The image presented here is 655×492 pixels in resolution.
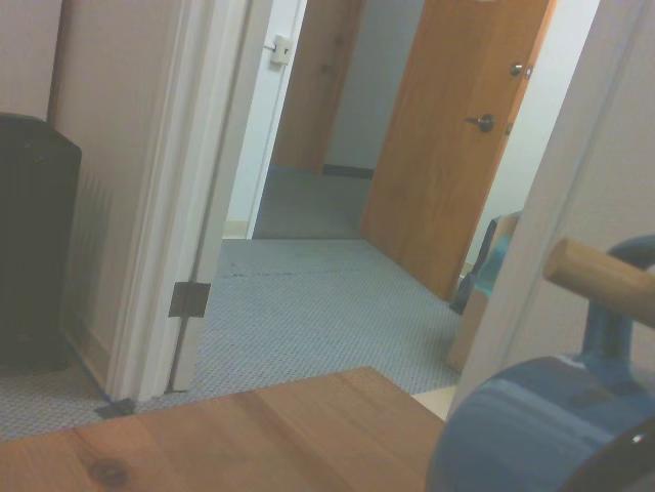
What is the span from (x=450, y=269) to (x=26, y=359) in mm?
2210

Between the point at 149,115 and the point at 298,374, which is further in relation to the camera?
the point at 298,374

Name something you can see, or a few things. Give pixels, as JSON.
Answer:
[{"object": "wooden peg", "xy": [605, 282]}, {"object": "mug", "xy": [532, 429]}]

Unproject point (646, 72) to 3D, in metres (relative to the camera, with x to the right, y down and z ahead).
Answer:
(0.353, -0.198, 0.699)

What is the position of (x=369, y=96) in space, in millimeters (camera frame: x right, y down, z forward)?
(341, -1192, 4833)

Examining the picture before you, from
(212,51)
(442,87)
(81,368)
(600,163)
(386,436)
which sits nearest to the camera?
(386,436)

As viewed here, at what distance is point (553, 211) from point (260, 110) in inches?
99.08

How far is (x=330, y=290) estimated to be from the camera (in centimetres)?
298.7

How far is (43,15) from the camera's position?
1.83 metres

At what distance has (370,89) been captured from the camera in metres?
4.82

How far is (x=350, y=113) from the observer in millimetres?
4983

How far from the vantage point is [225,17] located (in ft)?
4.78

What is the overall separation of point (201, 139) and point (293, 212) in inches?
102.23

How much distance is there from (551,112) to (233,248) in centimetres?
168.5

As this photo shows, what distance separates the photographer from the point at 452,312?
3156mm

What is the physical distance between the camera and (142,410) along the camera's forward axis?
1.73 meters

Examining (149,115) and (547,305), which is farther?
(149,115)

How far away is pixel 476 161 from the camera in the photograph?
323.3cm
